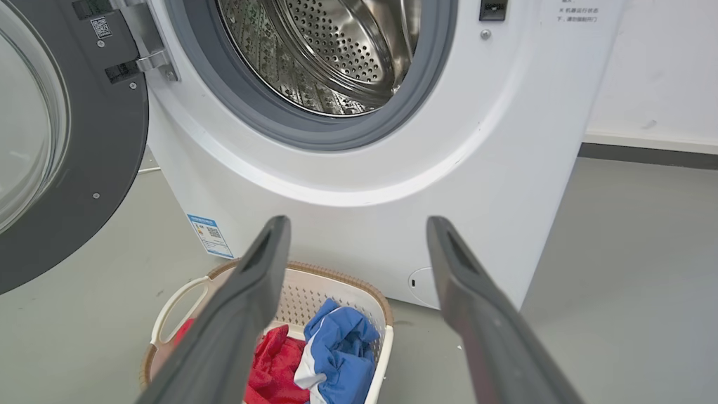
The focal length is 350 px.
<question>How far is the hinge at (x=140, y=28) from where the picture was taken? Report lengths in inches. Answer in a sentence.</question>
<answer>From the viewpoint of this photo, the hinge at (x=140, y=28) is 17.0 in away.</answer>
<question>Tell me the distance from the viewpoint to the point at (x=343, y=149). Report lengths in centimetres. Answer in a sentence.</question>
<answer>In camera coordinates, the point at (x=343, y=149) has a depth of 46.1 cm.</answer>
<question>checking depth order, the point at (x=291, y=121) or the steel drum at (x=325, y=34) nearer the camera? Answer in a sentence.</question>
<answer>Between the steel drum at (x=325, y=34) and the point at (x=291, y=121), the nearer to the camera turns out to be the point at (x=291, y=121).</answer>
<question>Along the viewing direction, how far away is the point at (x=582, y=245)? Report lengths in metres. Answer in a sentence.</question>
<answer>Looking through the camera, the point at (x=582, y=245) is about 0.714 m away.</answer>
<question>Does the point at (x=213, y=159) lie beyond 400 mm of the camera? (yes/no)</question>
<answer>yes</answer>
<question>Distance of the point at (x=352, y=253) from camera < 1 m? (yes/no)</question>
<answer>yes</answer>
